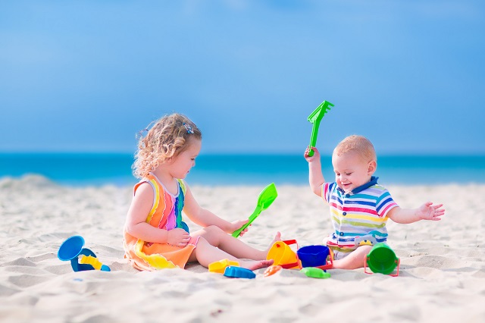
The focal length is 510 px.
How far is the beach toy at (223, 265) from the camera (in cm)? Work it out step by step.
Edges: (208, 270), (238, 262)
Physical span ≈ 18.8 cm
Apparent span = √((238 − 208)² + (270 − 262)²) = 31 px
Depth = focal length × physical span / apparent span = 510 × 18.8 / 31 = 309.3 cm
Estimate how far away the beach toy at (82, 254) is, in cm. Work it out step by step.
Edges: (76, 235), (108, 271)
Physical span ≈ 31.3 cm
Apparent span = √((108 − 76)² + (271 − 235)²) = 48 px
Depth = focal length × physical span / apparent span = 510 × 31.3 / 48 = 332.6 cm
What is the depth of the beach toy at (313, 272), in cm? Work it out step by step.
Edges: (301, 271), (330, 274)
Physical span ≈ 16.8 cm
Apparent span = √((330 − 301)² + (274 − 271)²) = 29 px
Depth = focal length × physical span / apparent span = 510 × 16.8 / 29 = 295.4 cm
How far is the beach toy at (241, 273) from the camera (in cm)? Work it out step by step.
Edges: (224, 271), (256, 274)
Physical span ≈ 18.5 cm
Apparent span = √((256 − 224)² + (274 − 271)²) = 32 px
Depth = focal length × physical span / apparent span = 510 × 18.5 / 32 = 294.8 cm
